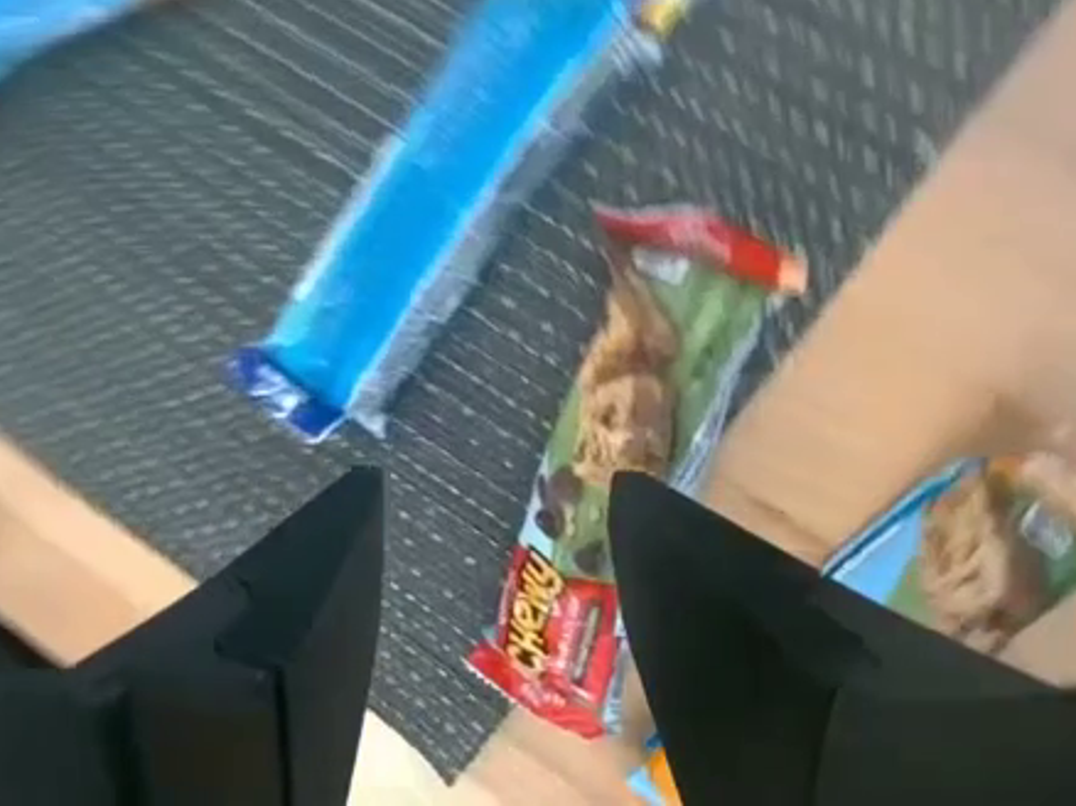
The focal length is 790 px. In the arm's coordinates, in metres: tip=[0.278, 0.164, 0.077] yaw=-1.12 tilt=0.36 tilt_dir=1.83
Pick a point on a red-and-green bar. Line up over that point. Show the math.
Red-and-green bar: pixel (630, 453)
Going straight down, the gripper lands at: (589, 357)
Offset right in the picture ≈ 0.011 m
Offset up in the picture ≈ -0.022 m
Picture right, in the arm's axes = (cos(yaw), sin(yaw)) = (cos(-1.12), sin(-1.12)) = (0.436, -0.900)
Picture up, in the arm's axes = (-sin(yaw), cos(yaw)) = (0.900, 0.436)
Move = offset right × picture right + offset up × picture up = 0.011 × (0.436, -0.900) + (-0.022) × (0.900, 0.436) = (-0.015, -0.019) m
Goal = tip + move = (0.278, 0.164) + (-0.015, -0.019) = (0.263, 0.145) m
Length of the move = √((-0.015)² + (-0.019)²) = 0.024 m
Lined up before moving (within 0.02 m)? 0.024 ≥ 0.02, so no
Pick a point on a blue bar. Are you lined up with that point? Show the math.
Blue bar: pixel (455, 192)
Going straight down, the gripper lands at: (589, 357)
Offset right in the picture ≈ -0.034 m
Offset up in the picture ≈ 0.032 m
Picture right, in the arm's axes = (cos(yaw), sin(yaw)) = (cos(-1.12), sin(-1.12)) = (0.436, -0.900)
Picture up, in the arm's axes = (-sin(yaw), cos(yaw)) = (0.900, 0.436)
Move = offset right × picture right + offset up × picture up = -0.034 × (0.436, -0.900) + 0.032 × (0.900, 0.436) = (0.014, 0.045) m
Goal = tip + move = (0.278, 0.164) + (0.014, 0.045) = (0.292, 0.209) m
Length of the move = √(0.014² + 0.045²) = 0.047 m
Lined up (within 0.02 m)? 0.047 ≥ 0.02, so no
